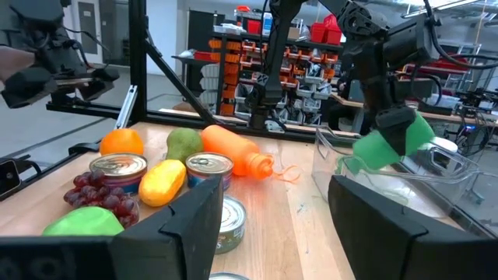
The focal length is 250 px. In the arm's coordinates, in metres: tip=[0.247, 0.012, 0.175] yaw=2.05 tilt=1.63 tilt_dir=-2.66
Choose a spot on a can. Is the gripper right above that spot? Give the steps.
Can: at (206, 164)
Where the gripper would land: below the picture
Gap right in the picture ≈ -0.072 m
Gap up in the picture ≈ 0.313 m
Picture right, in the arm's axes = (cos(yaw), sin(yaw)) = (cos(2.05), sin(2.05)) = (-0.461, 0.887)
Picture up, in the arm's axes = (-sin(yaw), cos(yaw)) = (-0.887, -0.461)
Move = gap right × picture right + gap up × picture up = -0.072 × (-0.461, 0.887) + 0.313 × (-0.887, -0.461) = (-0.244, -0.208) m
New position = tip + move = (0.247, 0.012) + (-0.244, -0.208) = (0.003, -0.196) m
Length of the move = √((-0.244)² + (-0.208)²) = 0.321 m
Lined up (within 0.02 m)? 0.321 ≥ 0.02, so no
